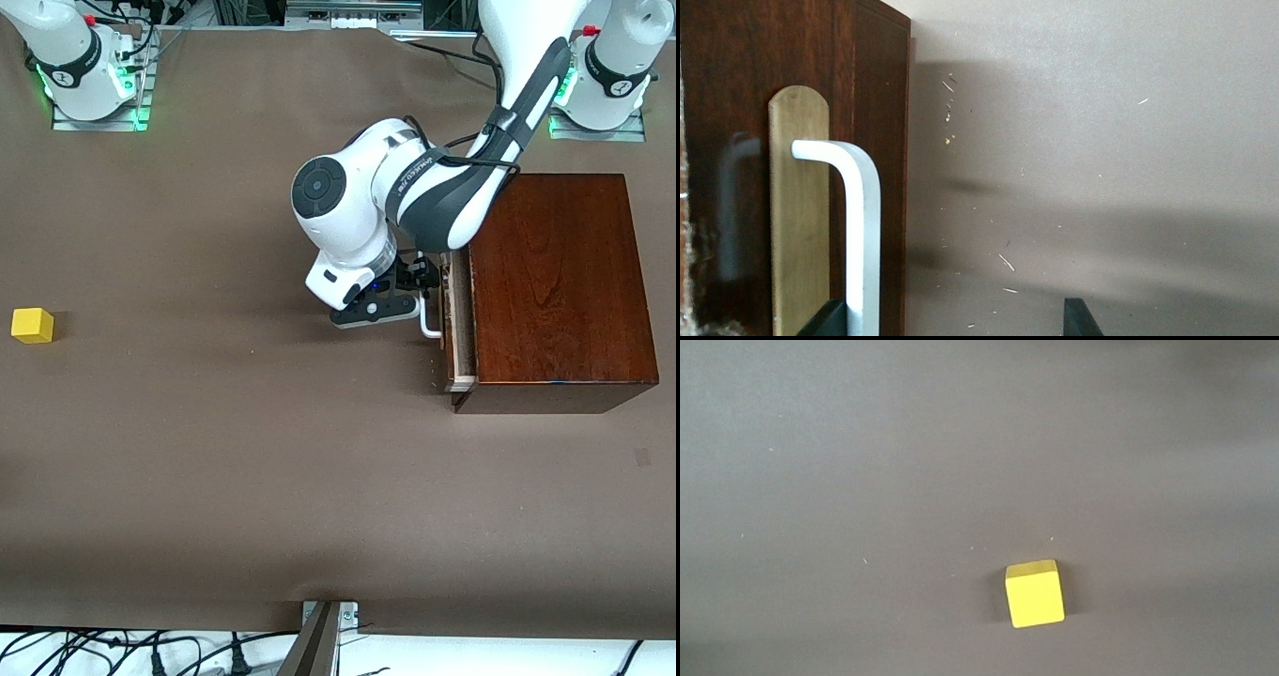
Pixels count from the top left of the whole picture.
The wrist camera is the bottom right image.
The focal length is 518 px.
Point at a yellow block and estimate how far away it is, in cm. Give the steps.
Pixel: (1035, 594)
Opposite edges: (1007, 598), (1062, 590)
Size in pixels = √((1062 - 1007)² + (598 - 590)²) = 56 px
Physical size ≈ 5.0 cm
Distance = focal length × physical size / size in pixels = 518 × 5.0 / 56 = 46.2 cm
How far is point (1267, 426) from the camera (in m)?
0.481
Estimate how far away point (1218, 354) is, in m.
0.470
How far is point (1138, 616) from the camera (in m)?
0.526
